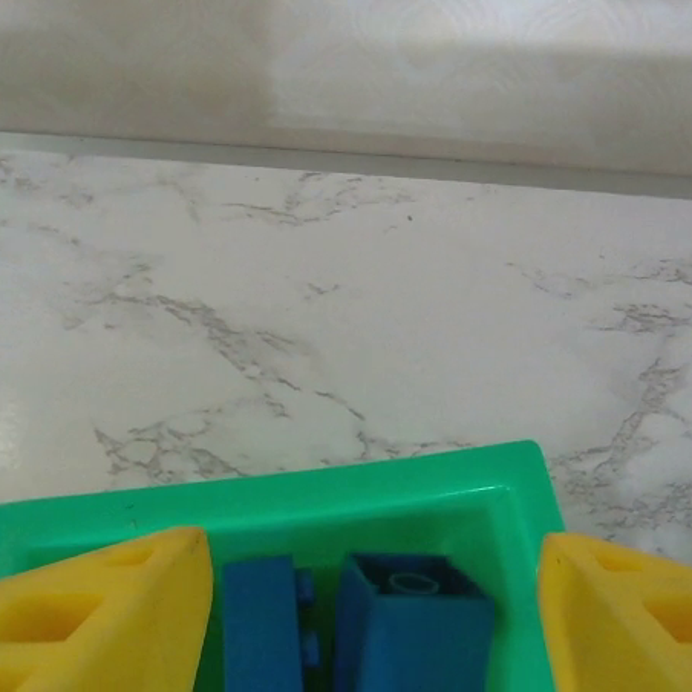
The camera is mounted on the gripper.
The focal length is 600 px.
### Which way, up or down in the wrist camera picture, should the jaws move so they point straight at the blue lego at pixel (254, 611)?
down

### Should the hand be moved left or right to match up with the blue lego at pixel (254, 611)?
left

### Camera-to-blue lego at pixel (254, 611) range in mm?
about 124 mm

